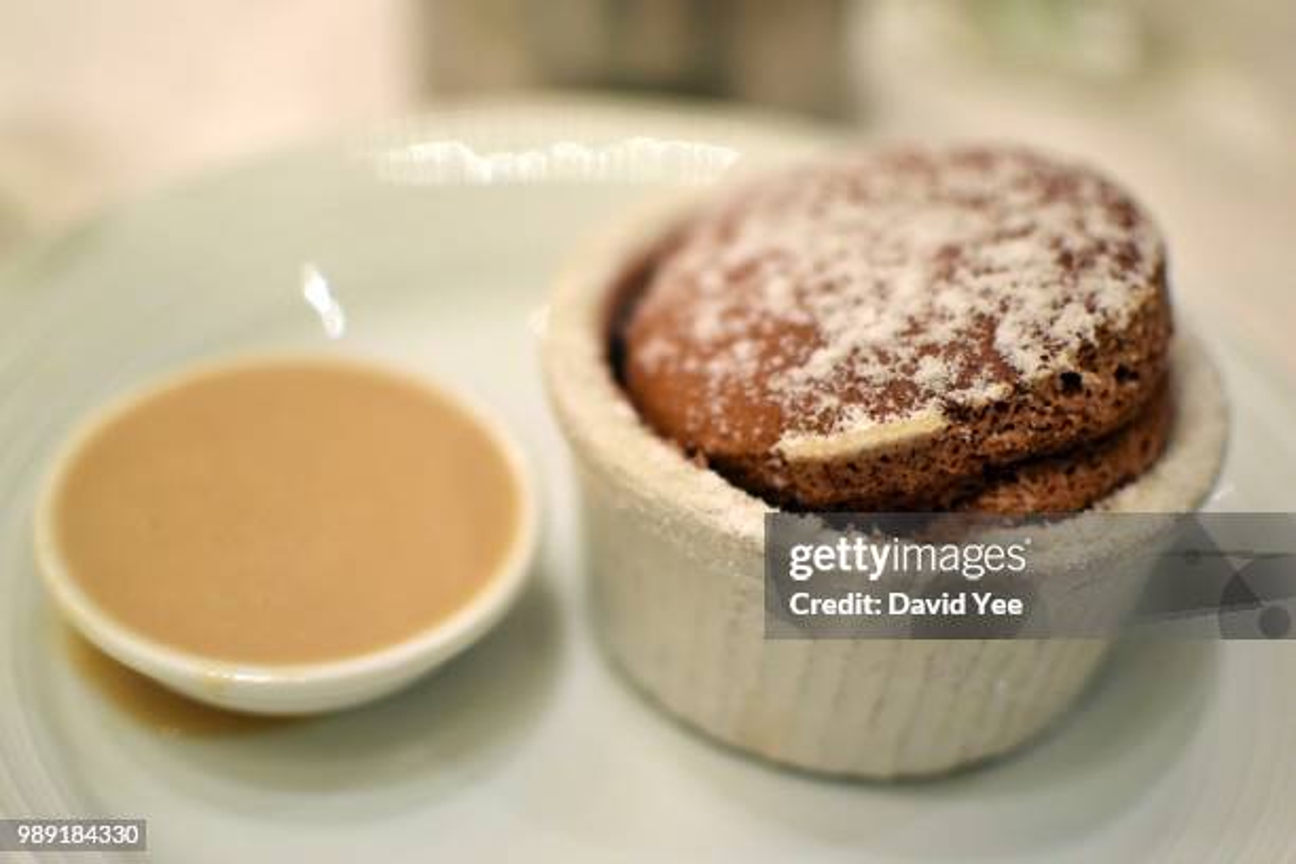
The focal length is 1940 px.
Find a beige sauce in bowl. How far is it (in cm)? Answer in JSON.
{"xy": [284, 511], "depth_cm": 27.0}
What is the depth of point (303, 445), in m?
0.281
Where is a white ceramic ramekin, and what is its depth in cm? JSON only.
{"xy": [716, 574], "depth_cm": 25.1}
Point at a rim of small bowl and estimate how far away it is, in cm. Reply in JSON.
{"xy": [284, 674], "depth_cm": 25.0}
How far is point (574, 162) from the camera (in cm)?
35.9
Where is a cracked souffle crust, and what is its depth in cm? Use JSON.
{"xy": [901, 327], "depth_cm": 24.8}
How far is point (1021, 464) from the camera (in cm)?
24.5
